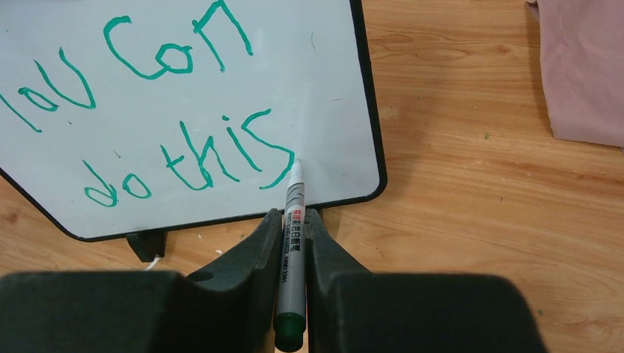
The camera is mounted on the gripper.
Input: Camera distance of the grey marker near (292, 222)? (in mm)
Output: 138 mm
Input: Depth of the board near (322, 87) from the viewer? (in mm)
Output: 192 mm
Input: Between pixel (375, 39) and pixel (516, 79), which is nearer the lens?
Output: pixel (516, 79)
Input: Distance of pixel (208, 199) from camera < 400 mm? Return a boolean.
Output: true
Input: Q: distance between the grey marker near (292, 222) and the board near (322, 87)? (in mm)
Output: 92 mm
